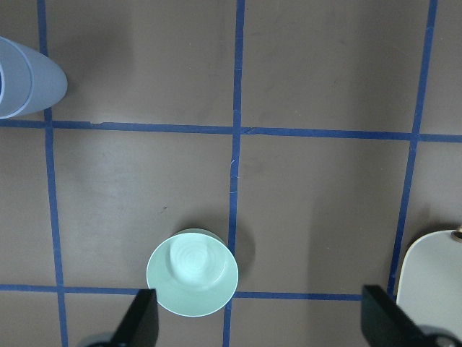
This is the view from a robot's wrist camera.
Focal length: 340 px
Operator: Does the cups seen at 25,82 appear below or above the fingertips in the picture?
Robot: above
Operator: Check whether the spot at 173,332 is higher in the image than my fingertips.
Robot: no
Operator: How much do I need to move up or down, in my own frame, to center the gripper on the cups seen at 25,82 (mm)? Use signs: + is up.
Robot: +128
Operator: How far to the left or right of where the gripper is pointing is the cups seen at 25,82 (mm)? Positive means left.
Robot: +217
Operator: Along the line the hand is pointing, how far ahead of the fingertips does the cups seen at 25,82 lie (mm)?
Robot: 185
